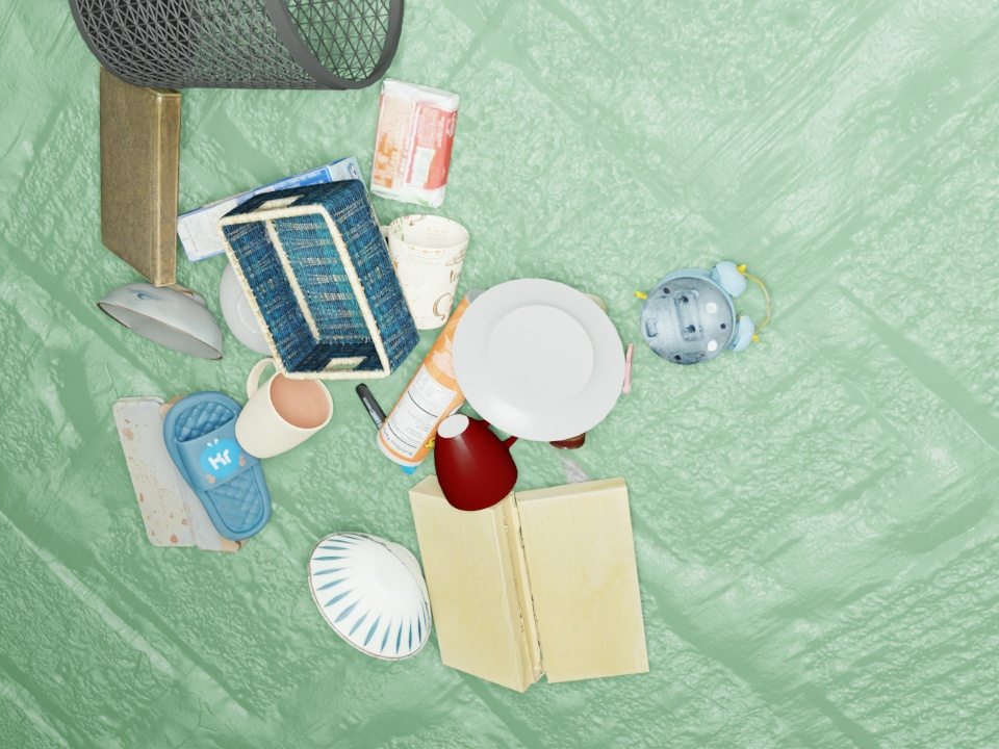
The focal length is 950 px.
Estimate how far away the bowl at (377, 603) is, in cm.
116.6
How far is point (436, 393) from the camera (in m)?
1.006
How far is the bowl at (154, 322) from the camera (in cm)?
110.4
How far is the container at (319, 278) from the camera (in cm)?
95.0
